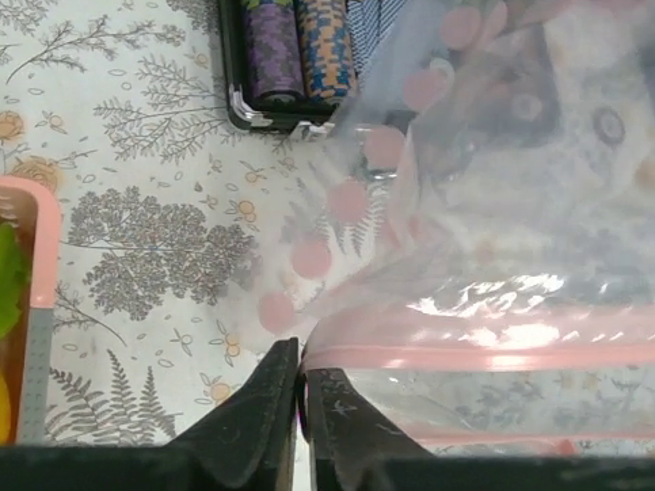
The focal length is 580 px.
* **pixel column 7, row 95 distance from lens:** 377 millimeters
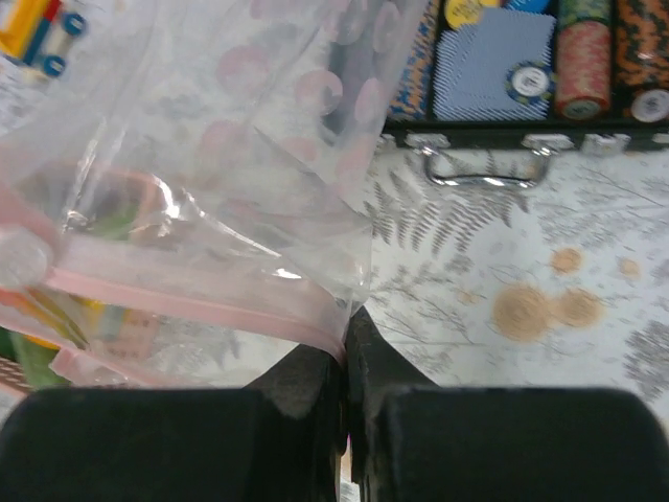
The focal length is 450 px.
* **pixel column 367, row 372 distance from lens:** 85 millimeters
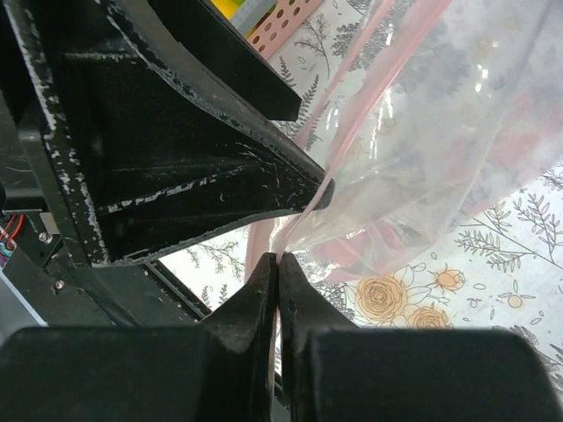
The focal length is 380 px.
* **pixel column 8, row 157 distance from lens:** 97 millimeters
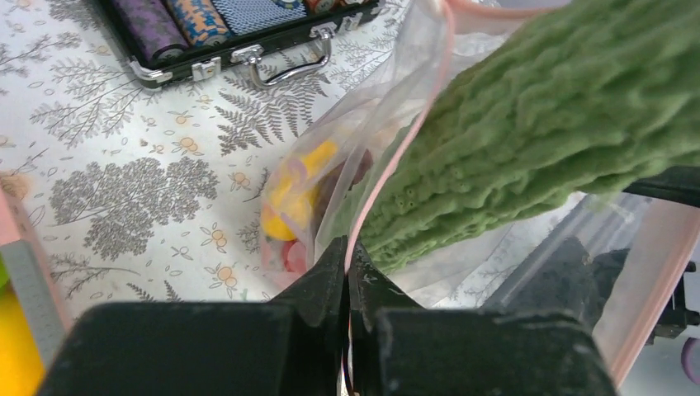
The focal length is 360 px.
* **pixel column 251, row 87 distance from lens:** 383 millimeters
